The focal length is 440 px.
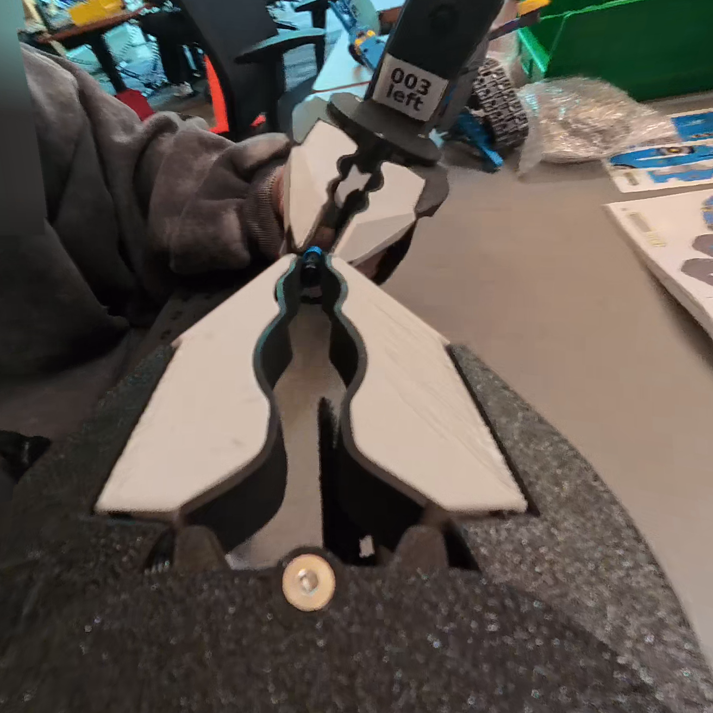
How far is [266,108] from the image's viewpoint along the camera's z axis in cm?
119.3

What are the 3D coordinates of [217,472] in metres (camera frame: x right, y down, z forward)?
(-0.022, 0.018, 0.069)

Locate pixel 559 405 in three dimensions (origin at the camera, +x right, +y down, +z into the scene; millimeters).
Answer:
(112, 25, 266)

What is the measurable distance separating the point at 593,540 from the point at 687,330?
0.906 ft

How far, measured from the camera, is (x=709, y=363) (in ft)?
0.880

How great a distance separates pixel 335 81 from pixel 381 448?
812mm

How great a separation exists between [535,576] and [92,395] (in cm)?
37.7

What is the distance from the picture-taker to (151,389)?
0.266 feet

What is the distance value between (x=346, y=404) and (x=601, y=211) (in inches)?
14.69

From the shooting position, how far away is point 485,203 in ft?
1.326

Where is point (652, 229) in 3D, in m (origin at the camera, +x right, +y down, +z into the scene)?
(0.217, -0.098, 0.340)

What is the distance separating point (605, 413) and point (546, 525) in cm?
21.9

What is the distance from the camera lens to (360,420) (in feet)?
0.260

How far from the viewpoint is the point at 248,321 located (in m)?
0.099

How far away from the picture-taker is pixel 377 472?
0.072m

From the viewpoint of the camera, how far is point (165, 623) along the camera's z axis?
0.050 metres

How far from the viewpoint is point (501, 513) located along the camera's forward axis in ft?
0.227
